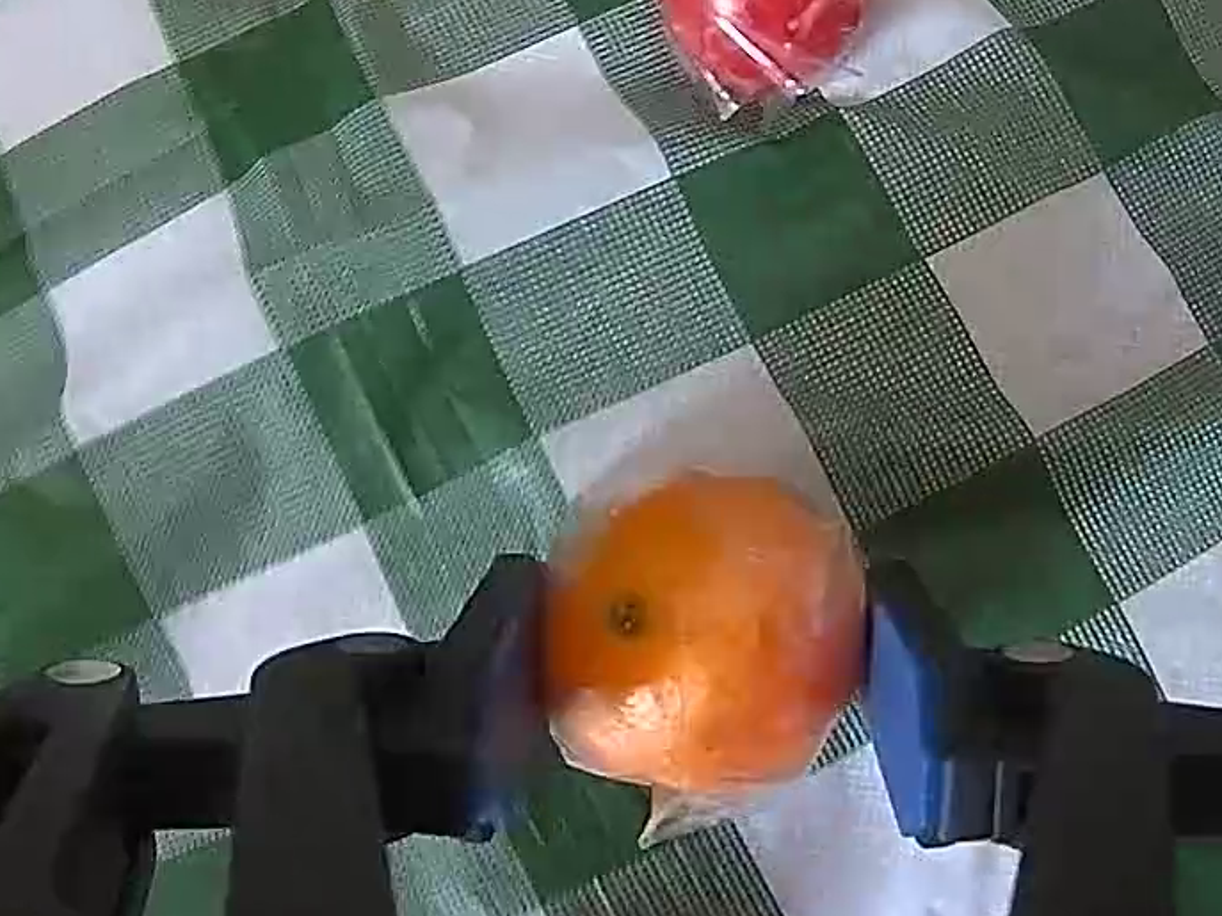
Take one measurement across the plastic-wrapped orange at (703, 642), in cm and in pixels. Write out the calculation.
True size ≈ 3.5 cm
Edges: (695, 796), (712, 471)
Size in pixels = sqrt((712 - 695)^2 + (796 - 471)^2) = 325 px
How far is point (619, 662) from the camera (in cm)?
12.8
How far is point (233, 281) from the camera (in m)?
0.18
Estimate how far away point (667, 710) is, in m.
0.13
